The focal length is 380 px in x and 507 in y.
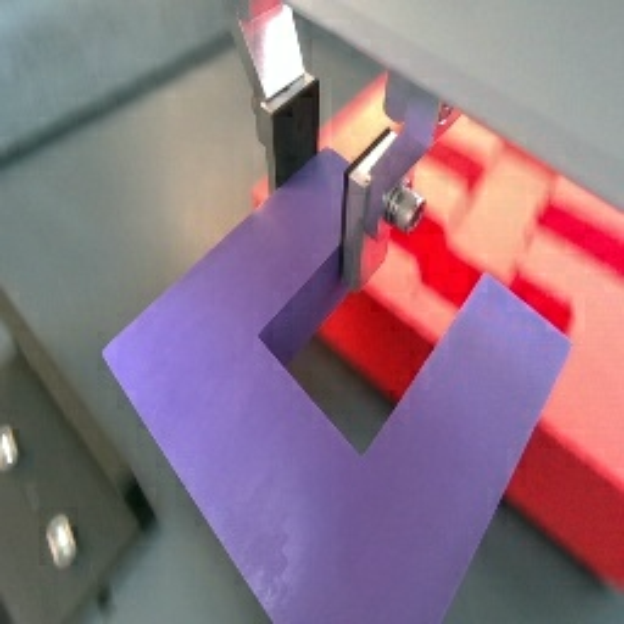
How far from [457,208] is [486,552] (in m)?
0.144

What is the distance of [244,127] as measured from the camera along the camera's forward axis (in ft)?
1.166

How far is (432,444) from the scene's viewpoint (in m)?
0.106

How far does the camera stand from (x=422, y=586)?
91 mm

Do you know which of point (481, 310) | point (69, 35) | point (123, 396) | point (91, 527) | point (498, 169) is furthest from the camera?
point (69, 35)

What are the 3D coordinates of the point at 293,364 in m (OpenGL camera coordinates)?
(-0.007, -0.024, -0.232)

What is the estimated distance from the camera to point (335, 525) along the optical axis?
3.82 inches

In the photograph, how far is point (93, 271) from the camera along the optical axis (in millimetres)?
257

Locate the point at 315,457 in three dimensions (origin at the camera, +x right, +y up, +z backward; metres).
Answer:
(0.003, -0.030, -0.105)

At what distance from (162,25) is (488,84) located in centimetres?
41.5

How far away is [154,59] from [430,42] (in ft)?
1.277

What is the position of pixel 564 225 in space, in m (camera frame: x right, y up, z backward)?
(0.169, 0.042, -0.245)

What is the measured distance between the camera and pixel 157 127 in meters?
0.345

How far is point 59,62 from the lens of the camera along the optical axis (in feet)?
1.077

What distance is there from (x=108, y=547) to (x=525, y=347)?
0.182 meters

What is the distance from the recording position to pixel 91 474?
0.609 feet

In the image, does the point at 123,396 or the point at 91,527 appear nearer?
the point at 91,527

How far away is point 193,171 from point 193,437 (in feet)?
0.810

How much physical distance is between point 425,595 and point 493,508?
0.026 metres

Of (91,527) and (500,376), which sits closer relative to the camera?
(500,376)

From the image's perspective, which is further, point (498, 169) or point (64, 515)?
point (498, 169)

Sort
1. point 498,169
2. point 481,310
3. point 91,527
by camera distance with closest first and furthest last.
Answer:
point 481,310 < point 91,527 < point 498,169

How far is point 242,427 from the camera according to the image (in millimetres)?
109
